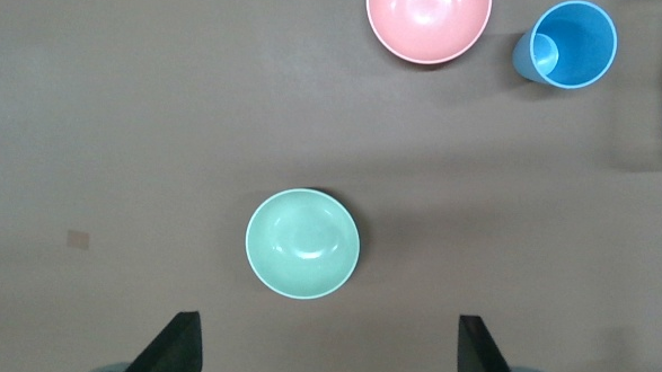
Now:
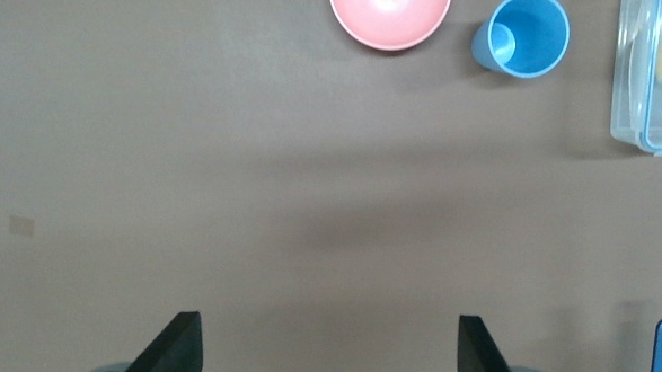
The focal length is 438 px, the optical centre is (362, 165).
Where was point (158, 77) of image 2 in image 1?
[203, 96]
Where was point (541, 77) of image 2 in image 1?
[587, 87]
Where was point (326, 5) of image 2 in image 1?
[364, 21]
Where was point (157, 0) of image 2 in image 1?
[202, 22]
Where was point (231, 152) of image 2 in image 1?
[273, 168]
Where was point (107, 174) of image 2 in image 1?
[156, 189]
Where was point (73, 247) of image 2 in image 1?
[124, 260]
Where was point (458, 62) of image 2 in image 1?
[499, 74]
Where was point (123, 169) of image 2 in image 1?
[170, 185]
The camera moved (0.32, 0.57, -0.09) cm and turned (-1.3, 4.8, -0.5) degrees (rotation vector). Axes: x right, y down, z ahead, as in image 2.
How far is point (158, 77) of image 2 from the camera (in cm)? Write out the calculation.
Same point in image 1: (203, 96)
Lens distortion: small
Corrected for the turn = (203, 96) rotated by (1.3, -4.8, 0.5) degrees = (160, 82)
Shift in y = 82 - 77 = 5 px, too small to triangulate
Depth ≈ 52.8 cm
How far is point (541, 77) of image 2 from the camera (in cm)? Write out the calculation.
Same point in image 1: (587, 87)
Lens distortion: small
Corrected for the turn = (587, 87) rotated by (1.3, -4.8, 0.5) degrees = (544, 82)
Shift in y = 82 - 77 = 5 px, too small to triangulate
Depth ≈ 54.9 cm
